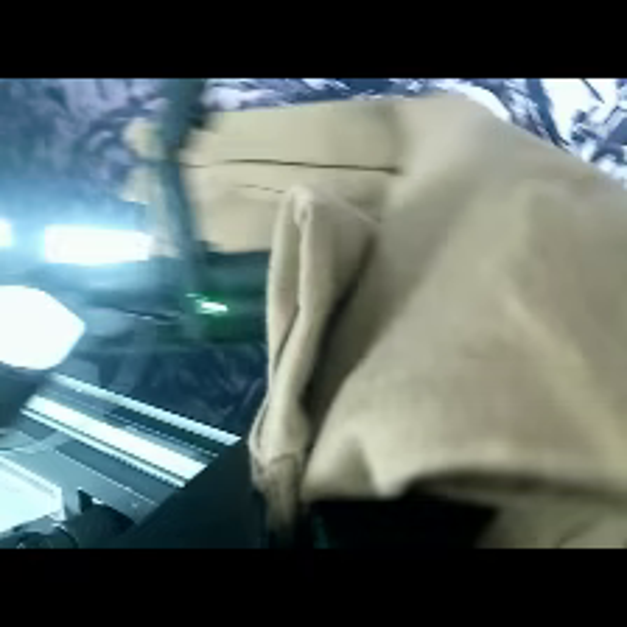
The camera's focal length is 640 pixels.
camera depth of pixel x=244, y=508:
113 mm
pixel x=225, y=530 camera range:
104 mm
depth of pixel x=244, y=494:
118 mm
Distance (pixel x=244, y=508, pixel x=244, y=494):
6 mm
